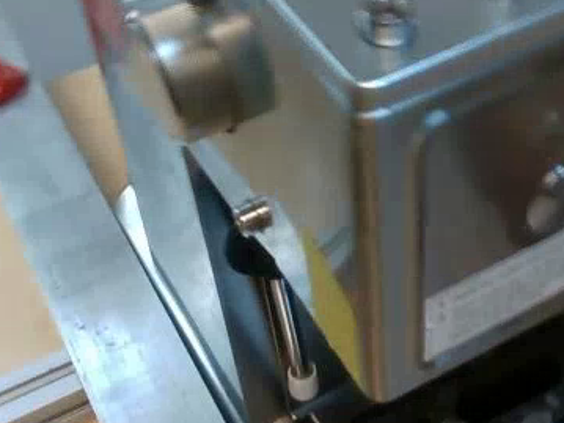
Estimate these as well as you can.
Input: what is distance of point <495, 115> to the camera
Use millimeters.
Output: About 178 mm.
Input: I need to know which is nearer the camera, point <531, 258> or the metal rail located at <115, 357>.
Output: It looks like point <531, 258> is nearer.
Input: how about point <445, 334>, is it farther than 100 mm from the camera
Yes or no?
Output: yes
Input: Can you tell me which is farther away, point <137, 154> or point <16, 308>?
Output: Point <16, 308> is the more distant one.
